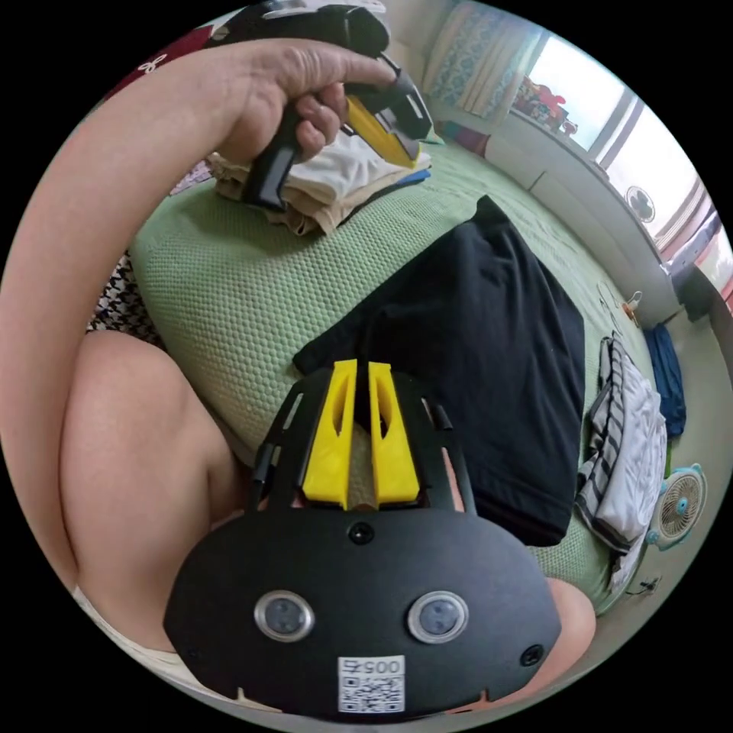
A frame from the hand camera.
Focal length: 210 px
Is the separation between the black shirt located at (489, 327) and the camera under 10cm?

No

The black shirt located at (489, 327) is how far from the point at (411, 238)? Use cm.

13.8cm

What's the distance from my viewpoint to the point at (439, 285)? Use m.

0.189m

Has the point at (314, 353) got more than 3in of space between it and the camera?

Yes

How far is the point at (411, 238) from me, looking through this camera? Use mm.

224mm

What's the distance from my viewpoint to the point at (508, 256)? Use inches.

8.8in

